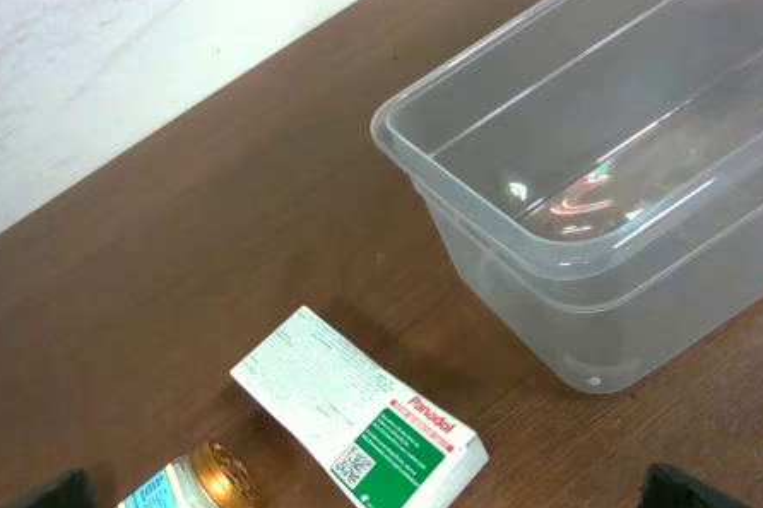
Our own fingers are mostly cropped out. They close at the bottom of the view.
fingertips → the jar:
15 cm.
